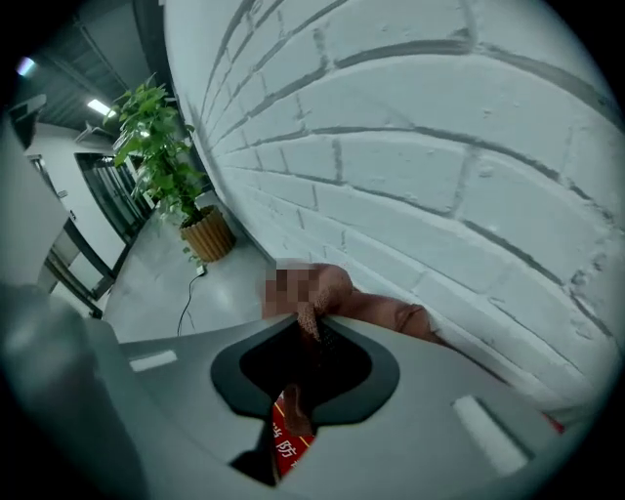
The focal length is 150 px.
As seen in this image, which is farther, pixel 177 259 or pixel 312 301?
pixel 177 259

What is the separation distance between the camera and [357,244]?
204mm

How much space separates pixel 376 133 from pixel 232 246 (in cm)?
136.6

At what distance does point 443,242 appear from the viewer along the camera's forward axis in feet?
0.343

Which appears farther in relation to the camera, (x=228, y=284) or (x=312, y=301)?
(x=228, y=284)

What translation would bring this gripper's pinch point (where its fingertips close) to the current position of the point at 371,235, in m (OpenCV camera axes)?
(0.080, -0.066, 0.067)

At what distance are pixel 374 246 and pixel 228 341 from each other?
0.177 m

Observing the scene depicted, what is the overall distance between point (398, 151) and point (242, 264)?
1137 mm

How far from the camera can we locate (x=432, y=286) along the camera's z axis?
136mm

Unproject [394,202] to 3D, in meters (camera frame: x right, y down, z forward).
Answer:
(0.077, -0.041, 0.126)

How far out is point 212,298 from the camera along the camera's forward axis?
0.878m

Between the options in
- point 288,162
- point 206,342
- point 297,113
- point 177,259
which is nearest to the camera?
point 206,342

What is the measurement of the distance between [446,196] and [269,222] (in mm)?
492

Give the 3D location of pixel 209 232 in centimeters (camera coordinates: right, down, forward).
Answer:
(-80.9, -10.6, 102.3)

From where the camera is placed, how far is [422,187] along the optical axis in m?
0.097

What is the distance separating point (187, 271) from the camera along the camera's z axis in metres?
1.116

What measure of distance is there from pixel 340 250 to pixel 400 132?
0.622ft

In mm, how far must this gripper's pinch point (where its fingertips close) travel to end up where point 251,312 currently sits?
811

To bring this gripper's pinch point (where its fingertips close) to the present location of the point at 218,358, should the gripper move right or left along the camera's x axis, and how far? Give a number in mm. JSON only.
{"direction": "left", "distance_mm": 35}

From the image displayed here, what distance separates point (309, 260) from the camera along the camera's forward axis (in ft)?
1.316

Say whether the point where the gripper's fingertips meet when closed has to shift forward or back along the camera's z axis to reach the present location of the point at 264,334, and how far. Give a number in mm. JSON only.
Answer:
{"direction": "back", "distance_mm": 32}

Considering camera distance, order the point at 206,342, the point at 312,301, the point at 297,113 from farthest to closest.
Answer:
1. the point at 297,113
2. the point at 312,301
3. the point at 206,342

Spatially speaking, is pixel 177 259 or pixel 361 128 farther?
pixel 177 259

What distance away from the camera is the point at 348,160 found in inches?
5.41

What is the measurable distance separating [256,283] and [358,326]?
36.14 inches

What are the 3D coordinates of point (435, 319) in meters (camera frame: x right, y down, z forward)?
(0.163, 0.098, 0.151)

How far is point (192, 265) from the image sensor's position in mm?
1162
